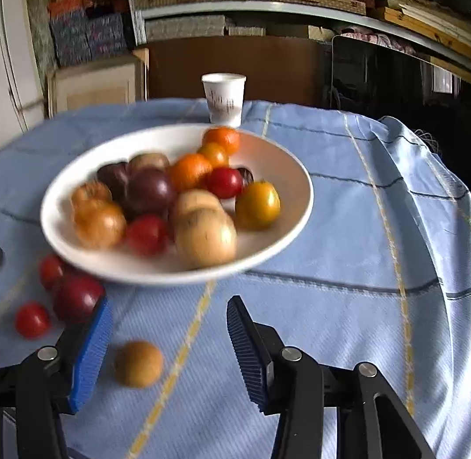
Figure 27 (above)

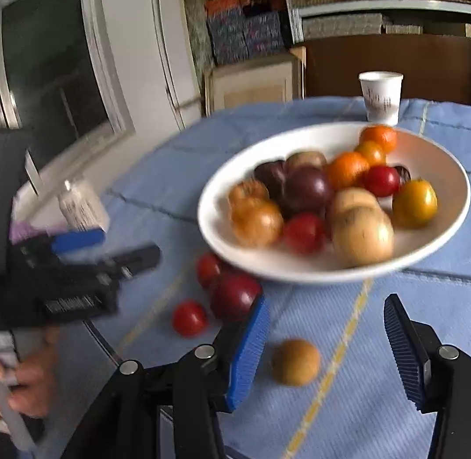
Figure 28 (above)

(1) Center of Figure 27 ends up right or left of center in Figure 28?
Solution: right
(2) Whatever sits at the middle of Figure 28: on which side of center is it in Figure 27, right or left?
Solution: left
